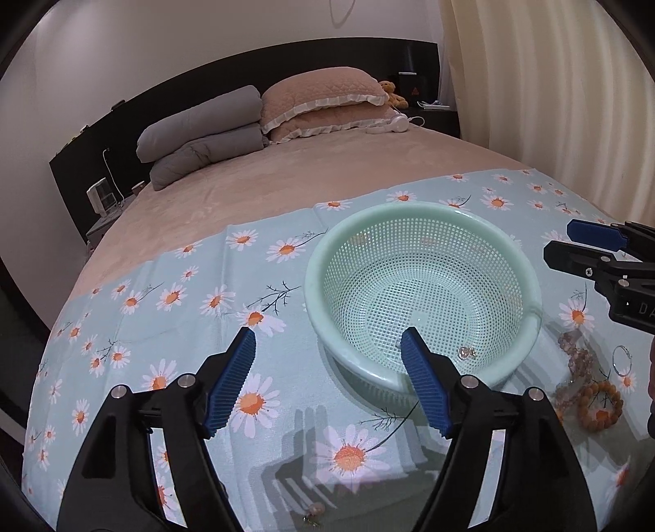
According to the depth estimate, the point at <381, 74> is 129.9 cm from the camera.
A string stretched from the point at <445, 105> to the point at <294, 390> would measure 189.1 cm.
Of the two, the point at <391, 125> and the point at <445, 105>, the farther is the point at <445, 105>.
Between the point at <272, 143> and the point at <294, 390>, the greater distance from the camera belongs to the point at <272, 143>.
